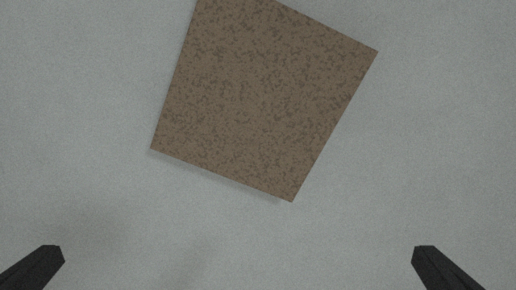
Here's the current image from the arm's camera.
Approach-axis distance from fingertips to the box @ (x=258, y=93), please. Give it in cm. 16.5cm
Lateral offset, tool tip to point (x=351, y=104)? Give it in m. 0.090m right
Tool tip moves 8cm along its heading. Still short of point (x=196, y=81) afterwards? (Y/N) Y
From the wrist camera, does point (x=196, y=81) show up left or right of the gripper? left
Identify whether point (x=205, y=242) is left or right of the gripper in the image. left
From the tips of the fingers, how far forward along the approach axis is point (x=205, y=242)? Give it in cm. 18.9cm
